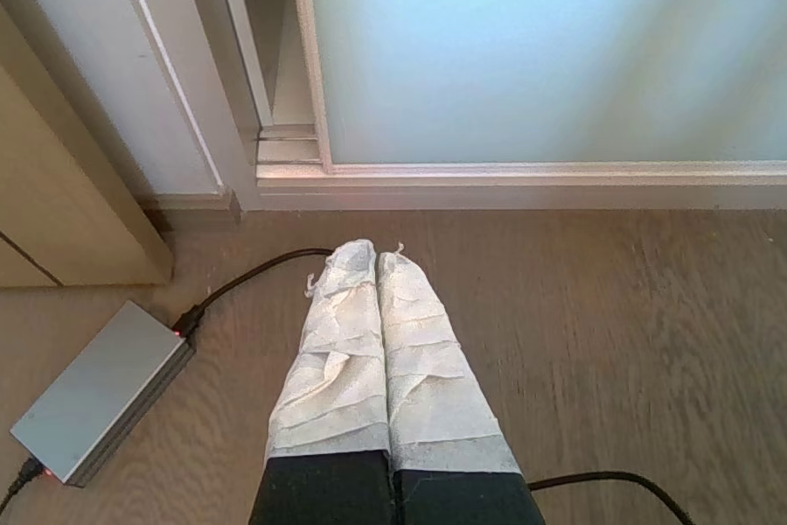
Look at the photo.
the grey box at <73, 429> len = 204mm.
the grey box at <73, 429> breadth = 109mm.
